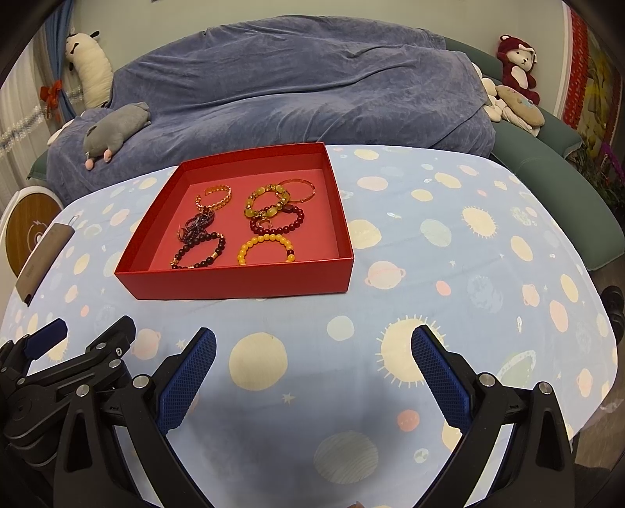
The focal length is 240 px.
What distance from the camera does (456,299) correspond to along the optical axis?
222 mm

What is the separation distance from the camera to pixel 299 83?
37.32 inches

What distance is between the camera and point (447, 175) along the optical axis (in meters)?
0.379

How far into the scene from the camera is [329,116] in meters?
0.766

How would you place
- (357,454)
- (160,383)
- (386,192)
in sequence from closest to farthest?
(160,383) < (357,454) < (386,192)

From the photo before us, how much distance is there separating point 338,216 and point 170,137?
0.907m

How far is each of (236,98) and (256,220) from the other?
3.437 feet

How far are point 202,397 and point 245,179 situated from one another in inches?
12.59

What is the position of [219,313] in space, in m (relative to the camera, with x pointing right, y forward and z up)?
(-0.092, 0.220, -0.049)

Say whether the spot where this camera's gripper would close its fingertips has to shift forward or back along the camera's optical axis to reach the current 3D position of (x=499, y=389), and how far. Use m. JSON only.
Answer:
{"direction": "back", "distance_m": 0.076}

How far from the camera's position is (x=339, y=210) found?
0.241 metres

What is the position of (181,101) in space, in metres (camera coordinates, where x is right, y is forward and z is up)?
(-0.722, 0.952, 0.875)

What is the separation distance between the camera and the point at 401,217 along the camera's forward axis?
0.300 m

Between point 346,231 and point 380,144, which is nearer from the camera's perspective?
point 346,231

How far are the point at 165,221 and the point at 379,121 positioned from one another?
81.2 cm

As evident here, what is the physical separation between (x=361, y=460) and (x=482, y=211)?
37.3cm

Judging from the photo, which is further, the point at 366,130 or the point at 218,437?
the point at 366,130

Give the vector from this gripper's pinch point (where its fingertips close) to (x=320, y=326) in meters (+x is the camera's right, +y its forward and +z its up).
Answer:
(0.005, 0.083, -0.021)

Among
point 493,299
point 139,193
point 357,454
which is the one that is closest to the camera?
point 357,454

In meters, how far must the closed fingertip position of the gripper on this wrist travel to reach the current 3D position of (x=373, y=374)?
0.091

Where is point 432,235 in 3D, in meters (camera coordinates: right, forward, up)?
(0.149, 0.280, 0.035)

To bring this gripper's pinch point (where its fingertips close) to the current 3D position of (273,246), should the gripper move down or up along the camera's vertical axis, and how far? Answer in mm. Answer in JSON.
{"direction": "up", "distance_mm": 55}

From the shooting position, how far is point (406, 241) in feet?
0.893

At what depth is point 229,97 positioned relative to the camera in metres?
0.952

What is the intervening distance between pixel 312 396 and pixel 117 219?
43.6 cm

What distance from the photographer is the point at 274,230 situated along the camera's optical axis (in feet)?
0.913
